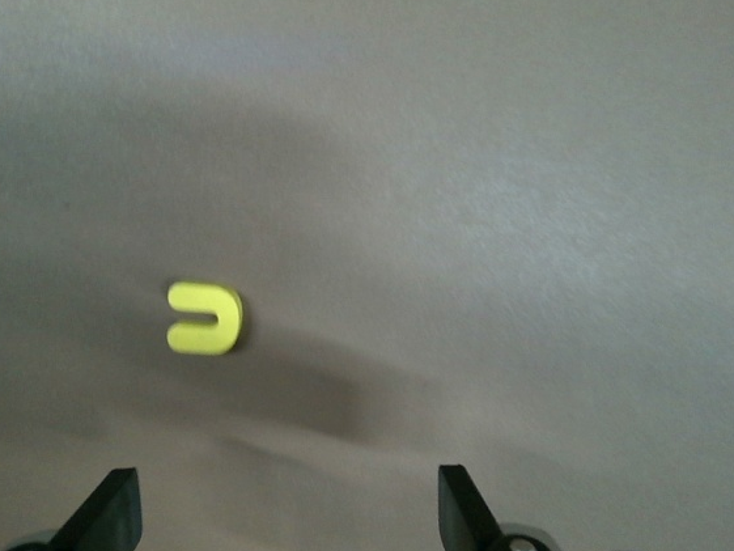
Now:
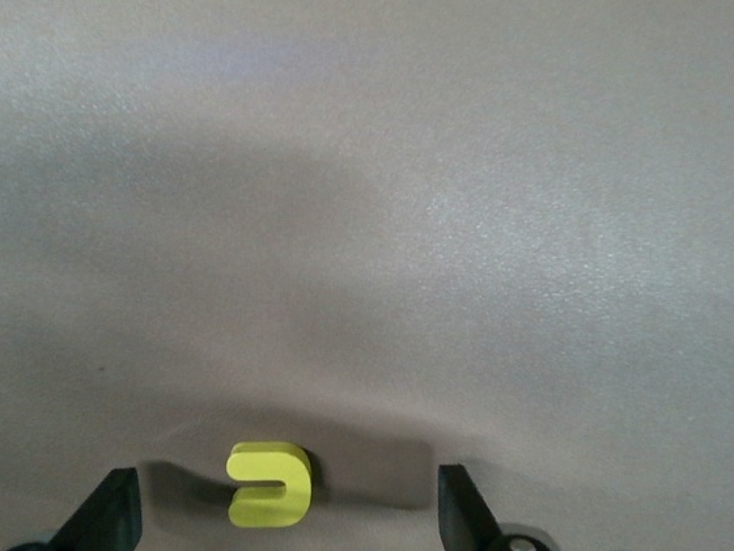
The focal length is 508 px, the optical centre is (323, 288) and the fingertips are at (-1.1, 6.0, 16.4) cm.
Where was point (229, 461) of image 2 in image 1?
[171, 292]
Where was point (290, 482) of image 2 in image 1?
[222, 315]
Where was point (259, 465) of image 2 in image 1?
[197, 297]
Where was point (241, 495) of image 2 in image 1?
[179, 325]
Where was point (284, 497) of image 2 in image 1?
[216, 329]
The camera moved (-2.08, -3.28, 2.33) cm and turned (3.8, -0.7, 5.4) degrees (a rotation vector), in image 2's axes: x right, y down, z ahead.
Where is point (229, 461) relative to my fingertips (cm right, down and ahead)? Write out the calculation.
In image 1: (171, 292)
Lens distortion: small
Without the rotation = (171, 292) rotated by (-3.8, 0.7, -5.4) degrees = (180, 340)
Shift in y = 340 − 461 = -121 px
Pixels from centre = 340 − 288 = 52 px
Depth = (focal length × move down − pixels from centre × move ahead) ÷ shift = (508 × (-3.28) − 52 × 2.33) ÷ (-121) = (-1666.24 − 121.16) ÷ (-121) = -1787.4 ÷ (-121) = 14.8 cm
Right of the camera = (x − centre x) × depth ÷ focal length = (229 − 323) × 14.8 ÷ 508 = -2.7 cm
Down from the camera = (y − centre y) × depth ÷ focal length = (461 − 288) × 14.8 ÷ 508 = 5.0 cm
From the fingertips = (right, down, depth) − fingertips = (-2.7, 5.0, 14.8) − (-1.1, 6.0, 16.4) = (-1.6, -1.0, -1.6) cm
Would closing now pinch that exact spot? maybe
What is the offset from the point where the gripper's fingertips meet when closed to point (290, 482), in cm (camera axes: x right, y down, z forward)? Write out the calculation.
In image 1: (222, 315)
Lens distortion: small
Without the rotation = (222, 315) rotated by (-3.8, 0.7, -5.4) degrees = (232, 358)
Shift in y = 358 − 482 = -124 px
Pixels from centre = 358 − 288 = 70 px
Depth = (focal length × move down − pixels from centre × move ahead) ÷ shift = (508 × (-3.28) − 70 × 2.33) ÷ (-124) = (-1666.24 − 163.1) ÷ (-124) = -1829.34 ÷ (-124) = 14.8 cm
Right of the camera = (x − centre x) × depth ÷ focal length = (290 − 323) × 14.8 ÷ 508 = -1.0 cm
Down from the camera = (y − centre y) × depth ÷ focal length = (482 − 288) × 14.8 ÷ 508 = 5.7 cm
From the fingertips = (right, down, depth) − fingertips = (-1.0, 5.7, 14.8) − (-1.1, 6.0, 16.4) = (0.1, -0.3, -1.6) cm
Would closing now pinch that exact spot? yes
